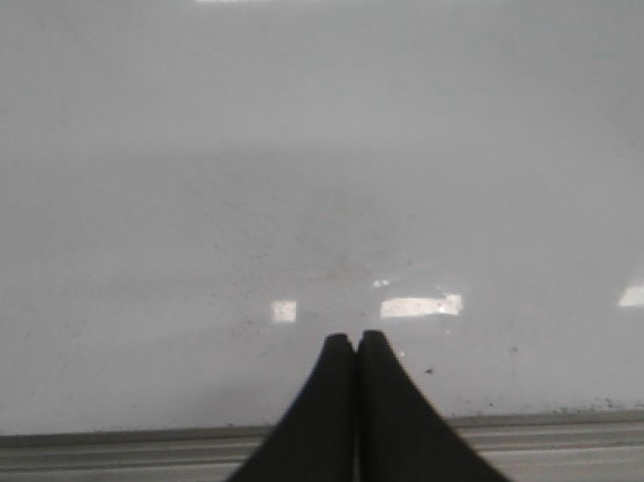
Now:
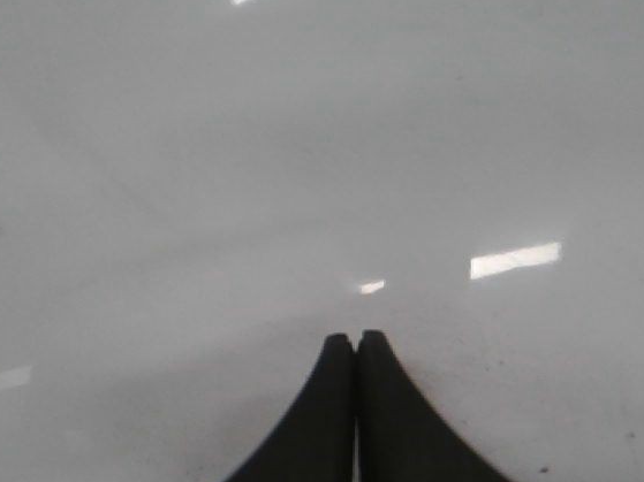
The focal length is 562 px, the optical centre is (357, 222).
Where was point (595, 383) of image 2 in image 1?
[490, 301]
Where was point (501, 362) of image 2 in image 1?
[408, 269]
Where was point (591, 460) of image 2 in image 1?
[474, 369]
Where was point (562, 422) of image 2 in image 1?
[454, 331]
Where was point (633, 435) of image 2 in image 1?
[515, 352]
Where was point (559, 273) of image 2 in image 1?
[478, 193]
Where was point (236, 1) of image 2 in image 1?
out of view
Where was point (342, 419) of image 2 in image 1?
on the gripper
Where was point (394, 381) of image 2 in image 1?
on the gripper
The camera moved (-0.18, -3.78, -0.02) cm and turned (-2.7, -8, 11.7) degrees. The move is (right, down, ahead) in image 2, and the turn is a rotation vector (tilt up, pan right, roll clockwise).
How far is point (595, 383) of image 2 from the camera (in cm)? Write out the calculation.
In image 1: (490, 301)
Lens distortion: small
With the camera's turn undone = (490, 301) rotated by (2.7, 8, -11.7) degrees = (586, 239)
Parallax in y = 239 - 383 = -144 px
Pixels from centre = 239 - 222 = 17 px
Depth = (focal length × move down - pixels from centre × move ahead) / parallax = (562 × (-3.78) - 17 × (-0.02)) / (-144) = (-2124.36 - (-0.34)) / (-144) = -2124.02 / (-144) = 14.8 cm
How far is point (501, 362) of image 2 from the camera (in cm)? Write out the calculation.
In image 1: (408, 269)
Lens distortion: small
With the camera's turn undone = (408, 269) rotated by (2.7, 8, -11.7) degrees = (494, 224)
Parallax in y = 224 - 362 = -138 px
Pixels from centre = 224 - 222 = 2 px
Depth = (focal length × move down - pixels from centre × move ahead) / parallax = (562 × (-3.78) - 2 × (-0.02)) / (-138) = (-2124.36 - (-0.04)) / (-138) = -2124.32 / (-138) = 15.4 cm
